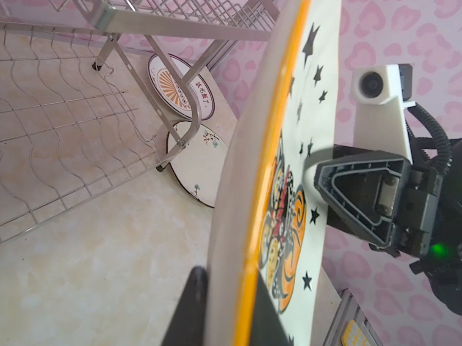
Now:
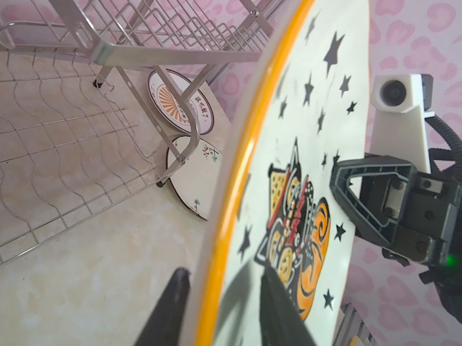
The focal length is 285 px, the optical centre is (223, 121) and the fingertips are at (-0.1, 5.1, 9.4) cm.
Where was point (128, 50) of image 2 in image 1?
[130, 16]
